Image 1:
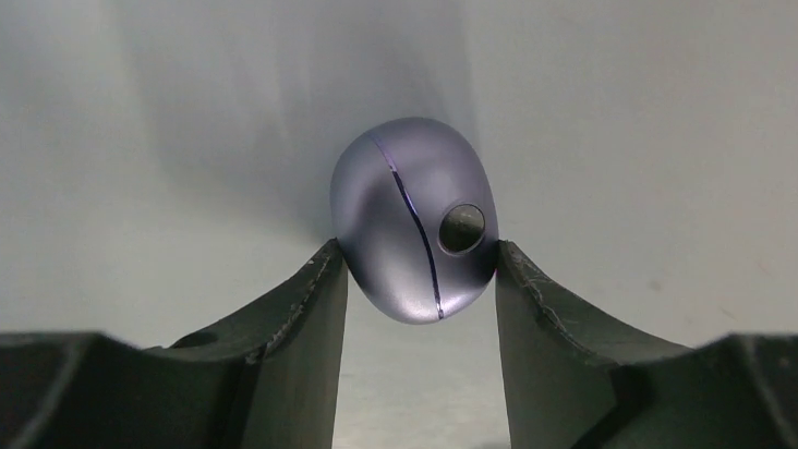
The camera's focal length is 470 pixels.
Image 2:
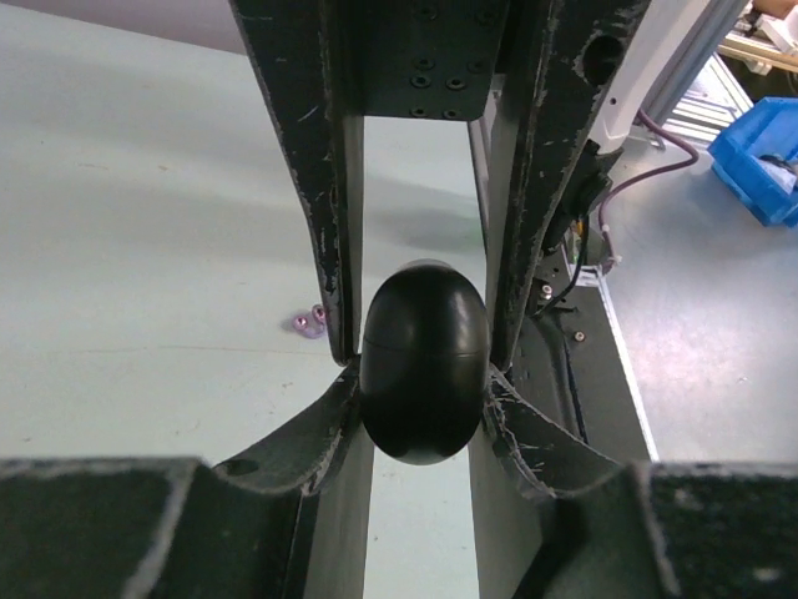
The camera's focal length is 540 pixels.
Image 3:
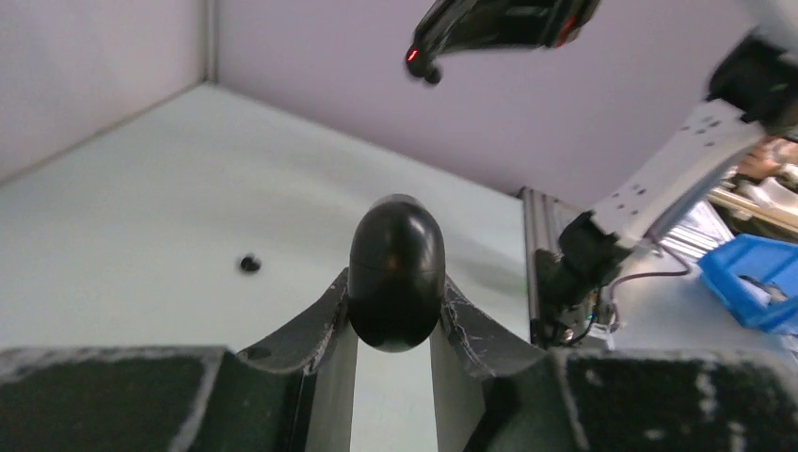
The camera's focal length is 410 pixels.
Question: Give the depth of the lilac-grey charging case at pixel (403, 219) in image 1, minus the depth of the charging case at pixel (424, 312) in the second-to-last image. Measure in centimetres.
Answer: 2.8

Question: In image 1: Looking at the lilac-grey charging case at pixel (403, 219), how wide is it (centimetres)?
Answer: 4.4

